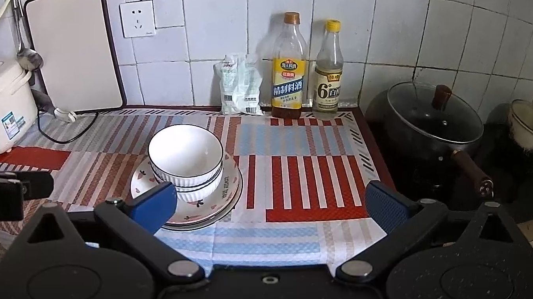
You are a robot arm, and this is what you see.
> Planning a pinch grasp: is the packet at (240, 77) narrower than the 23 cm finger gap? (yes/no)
Yes
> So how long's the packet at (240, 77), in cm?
I'd put the packet at (240, 77) at 14.4 cm.
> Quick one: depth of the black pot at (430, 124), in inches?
22.3 in from the camera.
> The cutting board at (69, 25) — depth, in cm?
It's about 60.9 cm away.
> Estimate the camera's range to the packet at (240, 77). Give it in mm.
Roughly 718 mm from the viewpoint.
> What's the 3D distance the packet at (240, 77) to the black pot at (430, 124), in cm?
Estimated: 46.1 cm.
